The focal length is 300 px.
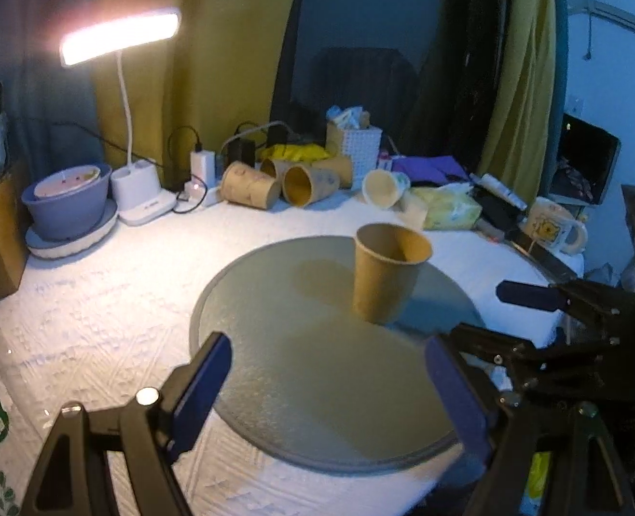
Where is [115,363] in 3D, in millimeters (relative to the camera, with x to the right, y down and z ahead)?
(-181, 92, 205)

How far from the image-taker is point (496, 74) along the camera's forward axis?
83.8cm

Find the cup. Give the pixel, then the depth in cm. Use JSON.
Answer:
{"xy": [388, 276], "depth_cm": 24.3}

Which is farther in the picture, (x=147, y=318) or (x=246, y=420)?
(x=147, y=318)

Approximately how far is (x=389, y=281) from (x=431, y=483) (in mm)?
170

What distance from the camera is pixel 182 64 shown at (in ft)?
1.280

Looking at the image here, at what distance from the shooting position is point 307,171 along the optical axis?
1.512ft

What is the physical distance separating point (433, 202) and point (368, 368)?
0.312 m

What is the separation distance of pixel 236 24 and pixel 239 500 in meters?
0.614

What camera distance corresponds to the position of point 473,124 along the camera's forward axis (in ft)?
3.201

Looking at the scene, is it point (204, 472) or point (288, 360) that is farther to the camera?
point (288, 360)

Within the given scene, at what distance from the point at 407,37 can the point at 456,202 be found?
2.557 ft

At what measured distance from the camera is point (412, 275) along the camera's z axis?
24.5 cm

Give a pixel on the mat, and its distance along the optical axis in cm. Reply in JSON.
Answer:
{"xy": [310, 383], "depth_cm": 22.3}

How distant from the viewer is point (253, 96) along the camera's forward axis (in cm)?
50.2

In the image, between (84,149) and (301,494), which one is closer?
(301,494)

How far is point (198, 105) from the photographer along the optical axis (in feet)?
1.461

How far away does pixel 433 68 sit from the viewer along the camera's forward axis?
1.009 metres

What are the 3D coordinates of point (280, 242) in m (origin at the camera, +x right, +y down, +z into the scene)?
(-0.051, -0.022, 0.398)
